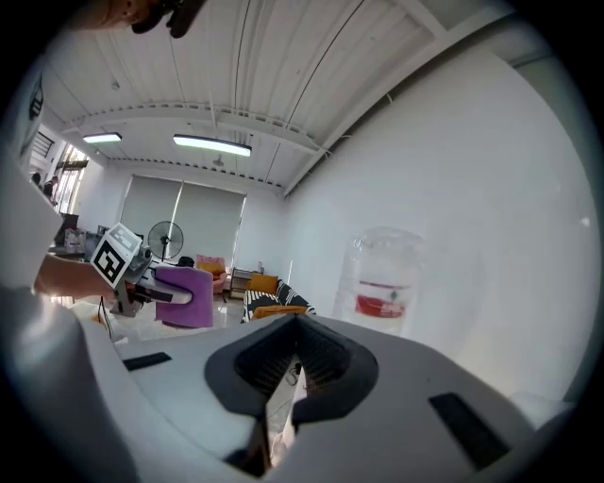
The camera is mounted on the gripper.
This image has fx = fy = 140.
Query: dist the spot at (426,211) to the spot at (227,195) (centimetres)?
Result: 376.7
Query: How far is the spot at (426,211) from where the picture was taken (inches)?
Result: 24.6
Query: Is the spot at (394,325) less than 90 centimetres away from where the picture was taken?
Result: Yes.
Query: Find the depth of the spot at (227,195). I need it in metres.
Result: 3.246
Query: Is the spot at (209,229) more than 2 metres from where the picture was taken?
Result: Yes.
